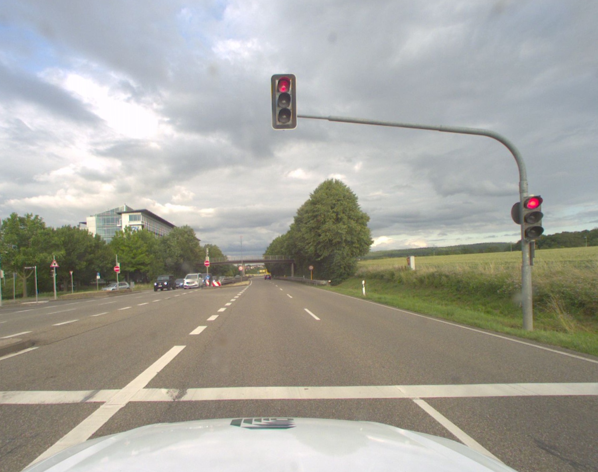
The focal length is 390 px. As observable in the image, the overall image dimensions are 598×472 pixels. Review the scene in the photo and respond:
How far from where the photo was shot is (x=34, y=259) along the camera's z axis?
151 ft

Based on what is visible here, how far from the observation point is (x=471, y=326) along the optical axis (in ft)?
36.1

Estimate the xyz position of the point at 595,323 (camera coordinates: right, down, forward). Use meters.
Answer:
(8.42, 2.53, 11.93)

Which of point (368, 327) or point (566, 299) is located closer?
point (368, 327)

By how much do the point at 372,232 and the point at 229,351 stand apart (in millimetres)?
42277

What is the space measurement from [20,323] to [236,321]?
886cm

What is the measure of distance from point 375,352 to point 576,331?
20.8ft

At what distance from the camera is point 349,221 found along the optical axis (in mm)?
50398

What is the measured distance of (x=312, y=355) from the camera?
699 cm

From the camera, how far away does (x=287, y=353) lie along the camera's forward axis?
7152 millimetres

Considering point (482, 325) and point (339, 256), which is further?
point (339, 256)

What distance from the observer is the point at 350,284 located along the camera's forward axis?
42.7 metres

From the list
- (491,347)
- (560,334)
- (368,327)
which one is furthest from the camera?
(368,327)

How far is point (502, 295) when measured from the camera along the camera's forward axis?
17.1m

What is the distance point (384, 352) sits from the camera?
24.4 ft

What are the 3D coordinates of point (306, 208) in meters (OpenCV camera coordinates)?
(0.70, -3.33, 49.40)

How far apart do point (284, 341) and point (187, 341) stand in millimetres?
2212

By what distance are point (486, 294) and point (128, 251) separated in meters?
70.1

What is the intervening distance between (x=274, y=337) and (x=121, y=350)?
346 centimetres

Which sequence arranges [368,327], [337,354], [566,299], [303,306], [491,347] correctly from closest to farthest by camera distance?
[337,354], [491,347], [368,327], [566,299], [303,306]

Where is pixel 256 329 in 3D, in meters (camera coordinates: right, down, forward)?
(-1.21, 2.55, 10.45)

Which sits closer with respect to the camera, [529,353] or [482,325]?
[529,353]

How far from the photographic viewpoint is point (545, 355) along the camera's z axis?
7146 mm
